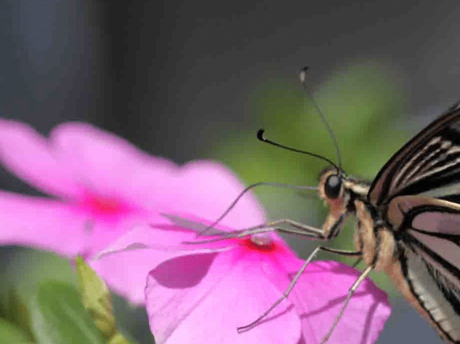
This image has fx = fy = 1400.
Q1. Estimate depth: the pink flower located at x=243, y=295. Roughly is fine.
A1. About 15 cm.

